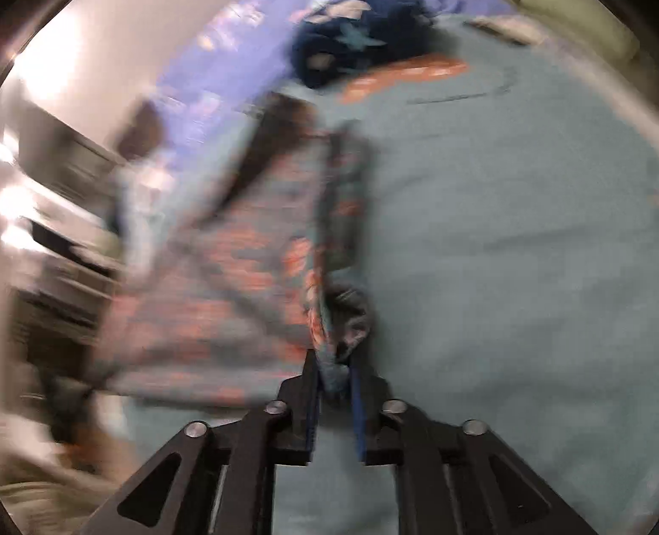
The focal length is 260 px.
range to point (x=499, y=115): 144 millimeters
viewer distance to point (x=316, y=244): 143 millimeters
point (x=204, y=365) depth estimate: 171 millimeters
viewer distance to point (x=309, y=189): 182 millimeters
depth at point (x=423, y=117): 176 millimeters
